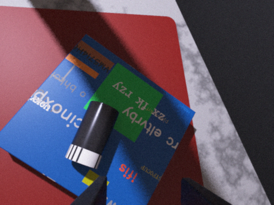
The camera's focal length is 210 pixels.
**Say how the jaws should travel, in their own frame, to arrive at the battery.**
4.4 cm left, then 2.6 cm up, then 6.9 cm forward

